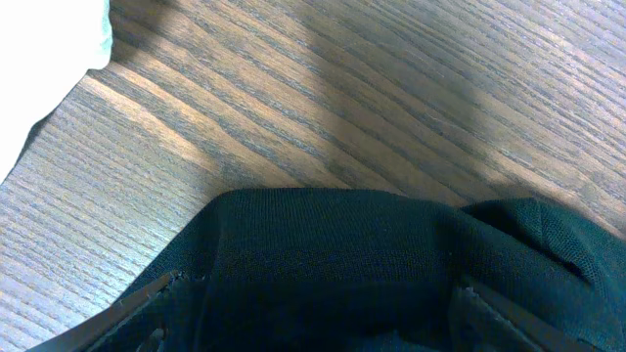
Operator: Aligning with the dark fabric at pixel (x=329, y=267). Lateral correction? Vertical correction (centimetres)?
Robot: right by 0.5, up by 0.1
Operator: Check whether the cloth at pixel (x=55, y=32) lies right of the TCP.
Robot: no
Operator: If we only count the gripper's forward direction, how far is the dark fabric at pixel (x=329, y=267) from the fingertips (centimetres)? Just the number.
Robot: 0.9
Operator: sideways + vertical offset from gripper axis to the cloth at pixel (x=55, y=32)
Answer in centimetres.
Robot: left by 9.0, up by 6.9
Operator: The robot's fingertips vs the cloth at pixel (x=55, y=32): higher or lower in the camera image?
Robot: lower
